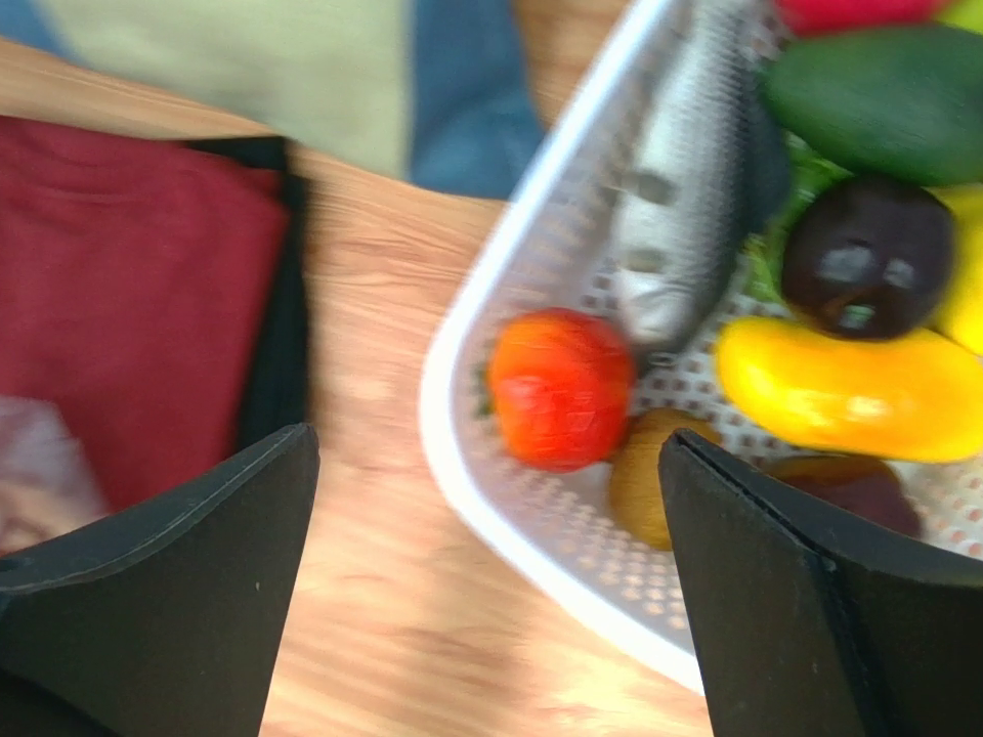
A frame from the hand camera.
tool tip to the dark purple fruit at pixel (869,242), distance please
about 180 millimeters
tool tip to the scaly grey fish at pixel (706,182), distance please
about 189 millimeters
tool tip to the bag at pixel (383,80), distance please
about 213 millimeters
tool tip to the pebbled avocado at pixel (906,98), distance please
about 211 millimeters
